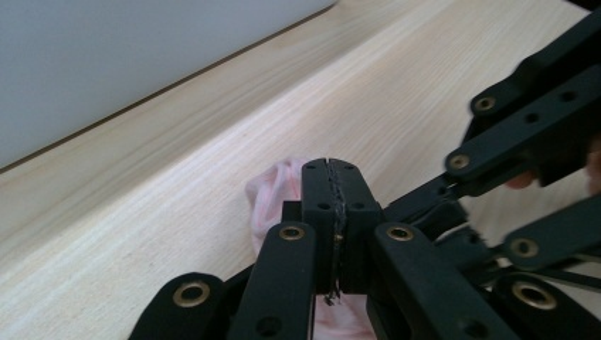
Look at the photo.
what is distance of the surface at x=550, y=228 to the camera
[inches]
About 3.0 in
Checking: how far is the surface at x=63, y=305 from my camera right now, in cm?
About 11.3 cm
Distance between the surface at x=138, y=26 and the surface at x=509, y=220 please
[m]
About 0.205 m
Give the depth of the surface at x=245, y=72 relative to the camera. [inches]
About 7.6 in
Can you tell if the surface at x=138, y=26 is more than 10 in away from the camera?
No
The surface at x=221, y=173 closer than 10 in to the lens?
Yes
